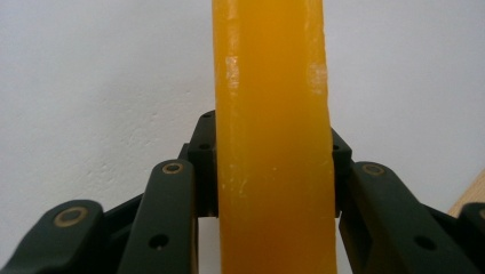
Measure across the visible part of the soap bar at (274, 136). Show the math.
True size: about 3.4 cm
Endpoints: (217, 138), (329, 135)
Size in the image = sqrt((329 - 217)^2 + (138 - 135)^2) = 112 px
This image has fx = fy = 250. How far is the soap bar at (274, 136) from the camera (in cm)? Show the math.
Distance = focal length * true size / size in the image = 250 * 3.4 / 112 = 7.6 cm
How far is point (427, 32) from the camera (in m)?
0.166
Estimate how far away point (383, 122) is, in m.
0.156
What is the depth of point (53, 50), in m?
0.152
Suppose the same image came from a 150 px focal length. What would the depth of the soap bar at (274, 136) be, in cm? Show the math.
Distance = focal length * true size / size in the image = 150 * 3.4 / 112 = 4.6 cm
